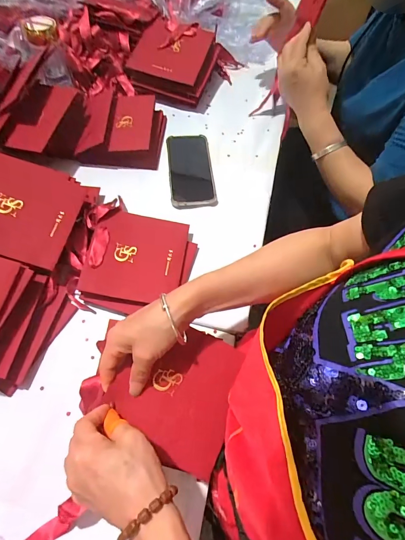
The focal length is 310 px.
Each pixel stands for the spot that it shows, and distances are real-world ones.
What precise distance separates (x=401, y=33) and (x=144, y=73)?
1.511ft

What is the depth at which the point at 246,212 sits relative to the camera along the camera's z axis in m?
0.636

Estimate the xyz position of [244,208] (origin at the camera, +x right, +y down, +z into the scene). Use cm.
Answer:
(8.6, -12.6, 63.3)

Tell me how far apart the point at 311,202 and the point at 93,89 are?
53.0 centimetres

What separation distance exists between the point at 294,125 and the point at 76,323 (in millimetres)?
530

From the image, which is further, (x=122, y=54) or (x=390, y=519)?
(x=122, y=54)

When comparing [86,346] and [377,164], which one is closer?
[86,346]

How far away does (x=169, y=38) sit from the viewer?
0.631 metres

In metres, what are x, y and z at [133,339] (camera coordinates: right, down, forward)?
(-0.069, 0.069, 0.310)

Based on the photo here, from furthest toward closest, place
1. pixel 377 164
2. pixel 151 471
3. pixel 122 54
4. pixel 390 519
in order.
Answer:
1. pixel 122 54
2. pixel 377 164
3. pixel 151 471
4. pixel 390 519

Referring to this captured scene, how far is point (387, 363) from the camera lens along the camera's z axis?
0.160 meters

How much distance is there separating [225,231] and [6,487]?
1.710 ft

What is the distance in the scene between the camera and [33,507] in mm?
359

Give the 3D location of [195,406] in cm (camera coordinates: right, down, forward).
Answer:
(-0.7, 14.8, 33.6)

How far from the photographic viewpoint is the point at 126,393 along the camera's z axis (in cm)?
33.8

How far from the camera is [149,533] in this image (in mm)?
231

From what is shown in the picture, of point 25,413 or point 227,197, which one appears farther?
point 227,197

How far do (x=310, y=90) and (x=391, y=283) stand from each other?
44.8 cm

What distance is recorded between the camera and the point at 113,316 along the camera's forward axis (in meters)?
0.453

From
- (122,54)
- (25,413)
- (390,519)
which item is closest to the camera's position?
(390,519)

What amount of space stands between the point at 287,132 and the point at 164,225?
0.326 meters

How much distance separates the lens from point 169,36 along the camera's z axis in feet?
2.071

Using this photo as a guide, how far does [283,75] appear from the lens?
0.472 metres
